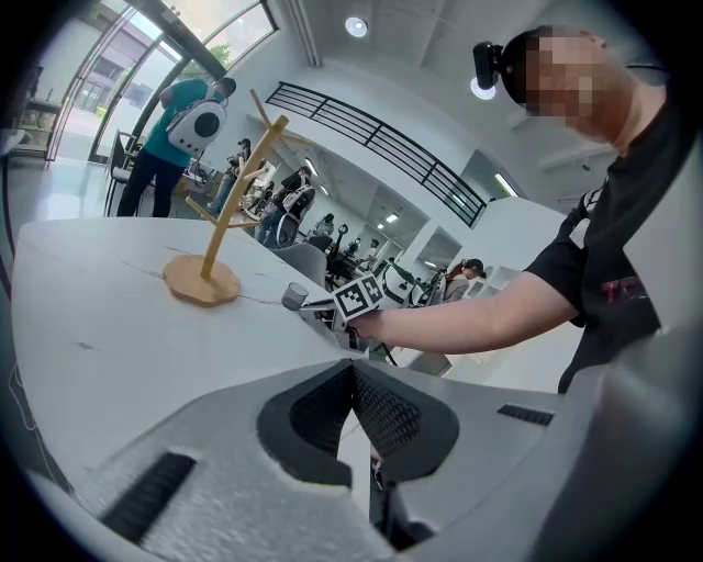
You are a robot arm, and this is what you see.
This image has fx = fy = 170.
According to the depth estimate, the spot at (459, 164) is 2.87 metres from the camera.
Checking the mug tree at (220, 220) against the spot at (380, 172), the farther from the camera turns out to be the spot at (380, 172).
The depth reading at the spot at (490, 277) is 1.92 metres.
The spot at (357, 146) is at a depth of 3.00 metres.
